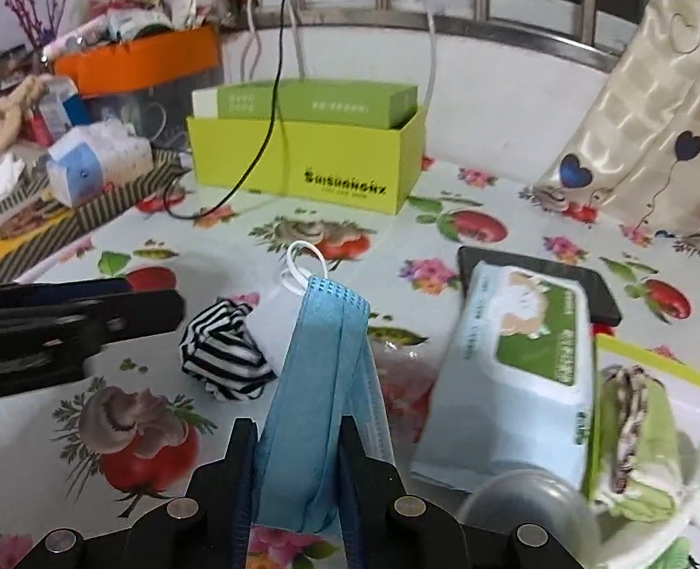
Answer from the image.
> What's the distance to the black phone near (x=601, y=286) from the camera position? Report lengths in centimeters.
Roughly 33.5 cm.
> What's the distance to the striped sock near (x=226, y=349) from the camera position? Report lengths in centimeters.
Roughly 24.8 cm.
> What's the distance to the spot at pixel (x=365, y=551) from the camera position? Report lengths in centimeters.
Roughly 6.5 cm.
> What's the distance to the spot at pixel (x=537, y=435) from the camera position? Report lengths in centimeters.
Roughly 16.4 cm.
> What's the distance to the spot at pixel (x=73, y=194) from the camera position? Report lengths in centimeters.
Roughly 42.4 cm.
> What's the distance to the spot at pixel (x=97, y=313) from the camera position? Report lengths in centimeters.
Roughly 13.6 cm.
